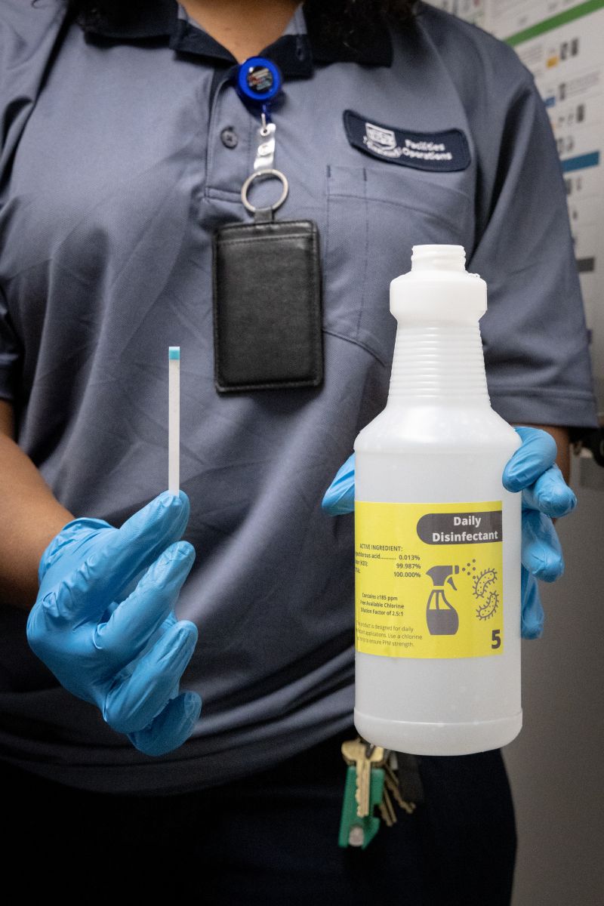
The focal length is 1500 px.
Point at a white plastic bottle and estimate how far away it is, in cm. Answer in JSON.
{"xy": [437, 531], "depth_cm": 72.2}
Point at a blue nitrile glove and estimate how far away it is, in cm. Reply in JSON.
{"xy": [118, 627], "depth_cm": 74.8}
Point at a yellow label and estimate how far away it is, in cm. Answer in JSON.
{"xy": [429, 580], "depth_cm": 72.1}
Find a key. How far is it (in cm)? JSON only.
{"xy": [363, 769], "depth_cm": 89.7}
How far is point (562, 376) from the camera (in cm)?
97.0
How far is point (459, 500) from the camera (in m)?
0.727
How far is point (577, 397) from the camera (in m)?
0.972
